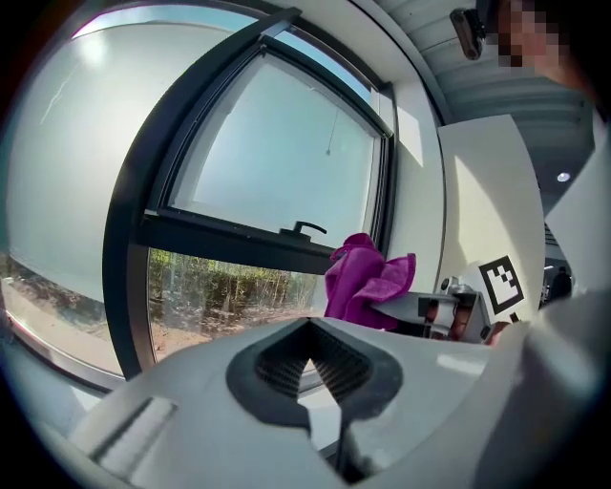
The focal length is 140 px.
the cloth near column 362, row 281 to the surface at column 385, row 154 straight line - 87 cm.
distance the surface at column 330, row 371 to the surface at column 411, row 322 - 11 cm.
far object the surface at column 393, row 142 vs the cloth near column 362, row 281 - The surface at column 393, row 142.
